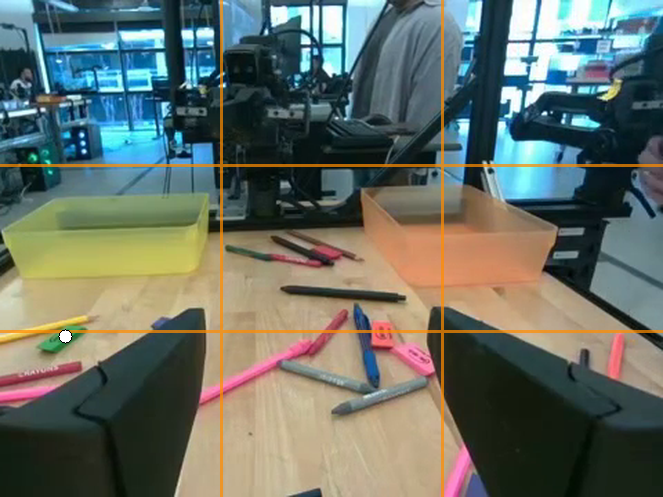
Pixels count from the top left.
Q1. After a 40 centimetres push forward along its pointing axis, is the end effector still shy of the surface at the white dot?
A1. no

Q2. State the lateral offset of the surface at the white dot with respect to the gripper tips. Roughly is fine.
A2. left: 23 centimetres

